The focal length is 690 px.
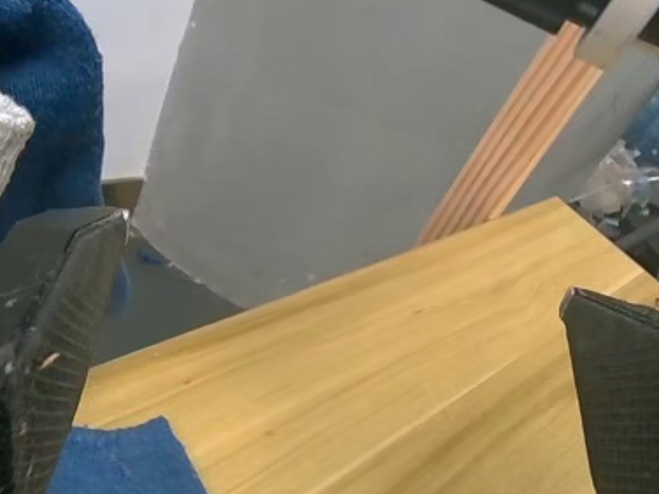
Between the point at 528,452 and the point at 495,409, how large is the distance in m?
0.031

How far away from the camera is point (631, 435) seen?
8.7 cm

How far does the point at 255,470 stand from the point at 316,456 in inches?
1.30

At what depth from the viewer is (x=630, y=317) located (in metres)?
0.093

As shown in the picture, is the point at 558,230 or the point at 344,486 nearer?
the point at 344,486

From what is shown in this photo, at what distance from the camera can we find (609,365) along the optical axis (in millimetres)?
95

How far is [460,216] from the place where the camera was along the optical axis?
2.001 feet

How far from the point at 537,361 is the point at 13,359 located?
413 mm

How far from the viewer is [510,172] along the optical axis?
1.900 ft

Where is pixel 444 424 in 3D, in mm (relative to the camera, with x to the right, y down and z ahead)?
(63, 98, 384)

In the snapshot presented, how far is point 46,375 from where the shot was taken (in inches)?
2.72

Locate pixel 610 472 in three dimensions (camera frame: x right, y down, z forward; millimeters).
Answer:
(36, 29, 91)

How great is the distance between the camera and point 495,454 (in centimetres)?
37.6

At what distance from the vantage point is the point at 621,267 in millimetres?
551

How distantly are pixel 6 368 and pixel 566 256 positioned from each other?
1.725 ft

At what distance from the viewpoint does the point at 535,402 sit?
1.347 ft

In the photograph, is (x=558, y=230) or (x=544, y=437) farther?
(x=558, y=230)

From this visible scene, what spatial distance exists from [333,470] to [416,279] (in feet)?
0.562

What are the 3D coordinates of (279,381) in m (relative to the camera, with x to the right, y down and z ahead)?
(-0.028, 0.074, 0.385)

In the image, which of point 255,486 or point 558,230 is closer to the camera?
point 255,486

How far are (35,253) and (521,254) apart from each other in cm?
48.8
